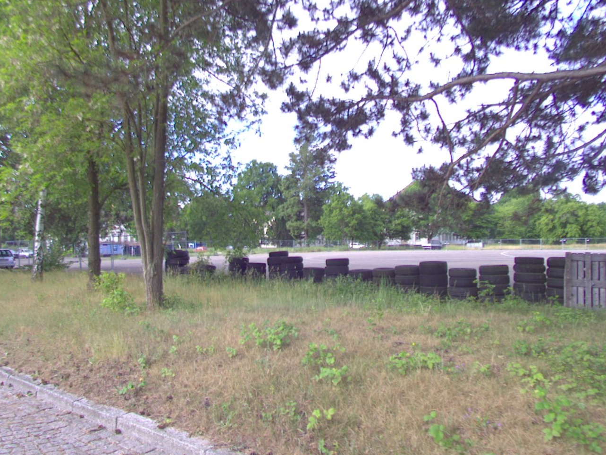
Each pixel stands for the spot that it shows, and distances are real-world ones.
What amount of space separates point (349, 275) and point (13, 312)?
746 cm

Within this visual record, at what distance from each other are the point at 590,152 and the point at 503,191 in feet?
5.80

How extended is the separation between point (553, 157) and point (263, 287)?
637cm

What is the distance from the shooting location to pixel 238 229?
13.8 meters

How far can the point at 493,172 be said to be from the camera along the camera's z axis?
835cm

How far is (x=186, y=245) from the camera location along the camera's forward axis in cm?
1826

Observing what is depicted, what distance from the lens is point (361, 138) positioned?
972cm

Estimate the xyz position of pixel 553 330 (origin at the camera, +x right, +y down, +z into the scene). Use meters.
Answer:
(3.35, 1.34, 6.45)

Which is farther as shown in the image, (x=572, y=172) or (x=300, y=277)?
(x=300, y=277)

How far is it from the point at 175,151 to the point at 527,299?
6.92m

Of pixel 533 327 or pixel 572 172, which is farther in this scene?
pixel 572 172

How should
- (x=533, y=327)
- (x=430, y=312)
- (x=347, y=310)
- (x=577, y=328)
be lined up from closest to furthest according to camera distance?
(x=533, y=327) → (x=577, y=328) → (x=430, y=312) → (x=347, y=310)

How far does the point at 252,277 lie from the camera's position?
11.9m

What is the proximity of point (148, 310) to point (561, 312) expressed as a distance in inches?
278

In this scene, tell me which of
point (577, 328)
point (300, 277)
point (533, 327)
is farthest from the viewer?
point (300, 277)

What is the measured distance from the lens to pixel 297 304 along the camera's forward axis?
910 centimetres

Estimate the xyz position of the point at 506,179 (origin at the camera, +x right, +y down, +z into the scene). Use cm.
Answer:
(342, -78, 812)

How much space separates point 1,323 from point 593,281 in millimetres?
10595

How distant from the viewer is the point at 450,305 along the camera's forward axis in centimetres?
902

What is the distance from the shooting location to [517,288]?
9.54 meters

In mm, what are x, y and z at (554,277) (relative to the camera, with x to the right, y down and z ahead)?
(5104, 987, 9802)

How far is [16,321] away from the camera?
284 inches
